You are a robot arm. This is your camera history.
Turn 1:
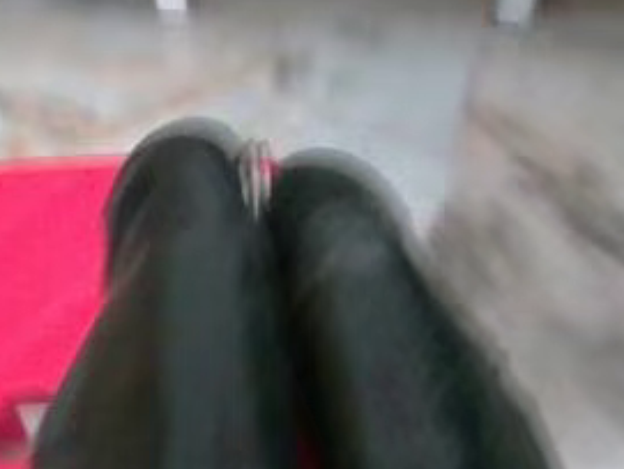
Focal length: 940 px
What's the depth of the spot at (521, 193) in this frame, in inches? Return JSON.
{"answer_in": 38.3}
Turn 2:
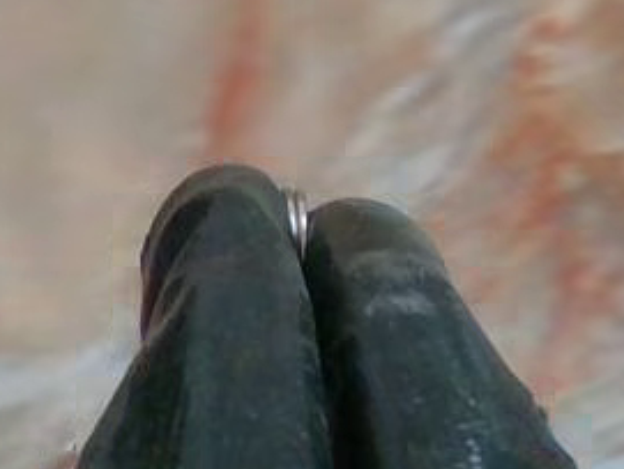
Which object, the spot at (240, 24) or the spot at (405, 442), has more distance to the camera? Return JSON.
{"answer": "spot at (240, 24)"}
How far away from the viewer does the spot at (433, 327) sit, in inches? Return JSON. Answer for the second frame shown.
{"answer_in": 2.7}
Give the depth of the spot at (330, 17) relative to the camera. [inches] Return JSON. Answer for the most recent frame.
{"answer_in": 13.9}
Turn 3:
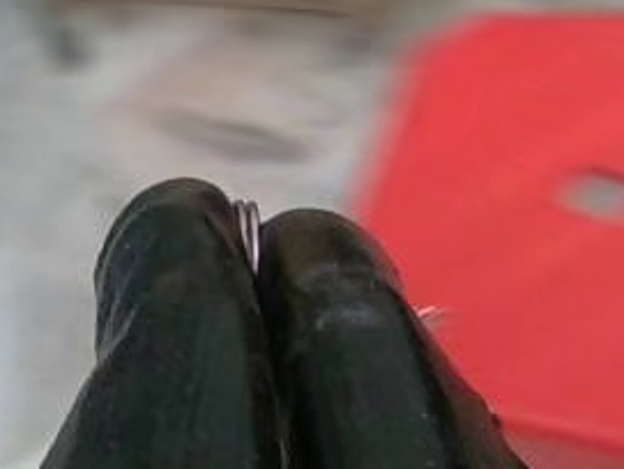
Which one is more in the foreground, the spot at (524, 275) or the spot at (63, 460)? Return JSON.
{"answer": "spot at (63, 460)"}
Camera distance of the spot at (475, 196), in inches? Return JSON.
{"answer_in": 20.6}
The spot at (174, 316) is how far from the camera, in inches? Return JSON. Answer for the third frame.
{"answer_in": 2.7}
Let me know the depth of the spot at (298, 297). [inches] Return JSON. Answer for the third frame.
{"answer_in": 2.9}
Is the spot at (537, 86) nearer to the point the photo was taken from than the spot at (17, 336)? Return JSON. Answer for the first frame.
{"answer": false}
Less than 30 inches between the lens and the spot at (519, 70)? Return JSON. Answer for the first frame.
{"answer": false}
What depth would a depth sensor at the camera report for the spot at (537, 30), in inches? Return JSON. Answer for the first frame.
{"answer_in": 43.5}
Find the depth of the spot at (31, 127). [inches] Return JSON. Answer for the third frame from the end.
{"answer_in": 40.2}
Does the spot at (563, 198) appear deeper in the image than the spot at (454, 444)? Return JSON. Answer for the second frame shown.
{"answer": true}
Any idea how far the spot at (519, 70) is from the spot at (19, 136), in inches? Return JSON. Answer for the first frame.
{"answer_in": 22.3}
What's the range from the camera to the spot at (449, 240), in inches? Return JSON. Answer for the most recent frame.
{"answer_in": 20.1}
